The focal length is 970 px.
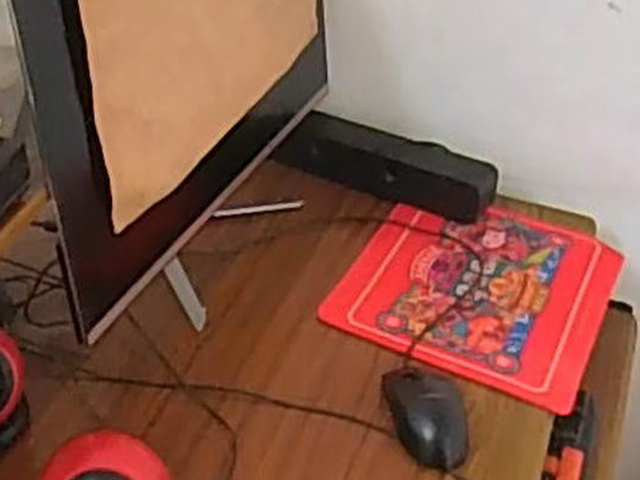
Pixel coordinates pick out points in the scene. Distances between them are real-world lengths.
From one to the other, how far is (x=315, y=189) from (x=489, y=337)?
324 millimetres

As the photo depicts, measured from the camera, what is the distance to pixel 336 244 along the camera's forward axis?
1.11 metres

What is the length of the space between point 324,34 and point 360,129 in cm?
12.7

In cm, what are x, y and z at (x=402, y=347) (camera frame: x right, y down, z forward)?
(7.8, 10.4, 97.5)

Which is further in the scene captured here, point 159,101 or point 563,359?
point 563,359

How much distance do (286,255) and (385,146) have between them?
0.665ft

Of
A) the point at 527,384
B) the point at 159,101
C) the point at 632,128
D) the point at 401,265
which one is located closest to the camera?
the point at 159,101

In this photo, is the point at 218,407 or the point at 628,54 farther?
the point at 628,54

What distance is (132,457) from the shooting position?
0.70 meters

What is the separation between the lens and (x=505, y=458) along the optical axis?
2.854 feet

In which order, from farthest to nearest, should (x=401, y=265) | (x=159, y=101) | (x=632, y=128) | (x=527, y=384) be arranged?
(x=632, y=128)
(x=401, y=265)
(x=527, y=384)
(x=159, y=101)

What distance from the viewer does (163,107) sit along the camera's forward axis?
86.7 cm

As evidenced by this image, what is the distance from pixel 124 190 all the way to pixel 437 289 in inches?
15.14

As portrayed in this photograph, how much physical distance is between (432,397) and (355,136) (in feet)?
1.39

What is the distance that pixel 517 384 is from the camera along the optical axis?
37.29 inches

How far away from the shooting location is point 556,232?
3.776 feet

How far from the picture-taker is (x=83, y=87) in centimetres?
74.6

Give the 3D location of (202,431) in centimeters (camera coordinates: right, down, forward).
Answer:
(-10.5, 16.8, 85.4)

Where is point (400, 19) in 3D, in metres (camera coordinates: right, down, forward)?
(0.094, -0.264, 1.161)

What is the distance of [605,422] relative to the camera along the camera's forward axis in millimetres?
1027

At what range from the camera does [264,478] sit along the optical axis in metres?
0.82

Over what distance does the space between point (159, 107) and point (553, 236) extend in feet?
1.68

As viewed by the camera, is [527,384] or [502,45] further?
[502,45]
